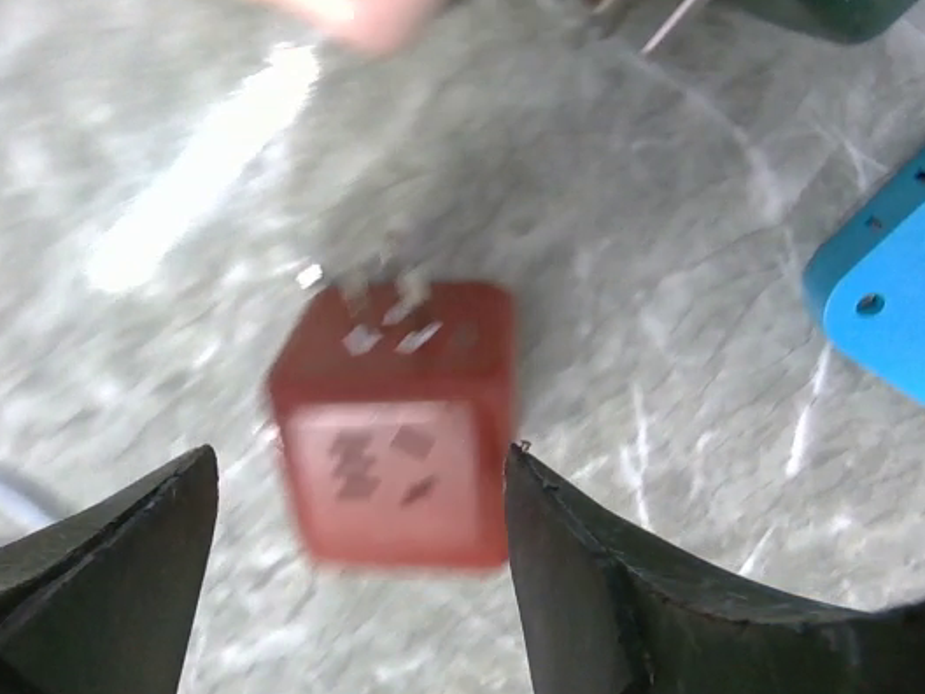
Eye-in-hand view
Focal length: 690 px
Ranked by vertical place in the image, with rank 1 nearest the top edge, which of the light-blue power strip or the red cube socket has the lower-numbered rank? the light-blue power strip
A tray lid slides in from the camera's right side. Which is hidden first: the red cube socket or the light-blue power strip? the light-blue power strip
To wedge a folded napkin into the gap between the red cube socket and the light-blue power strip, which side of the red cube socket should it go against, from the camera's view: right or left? right
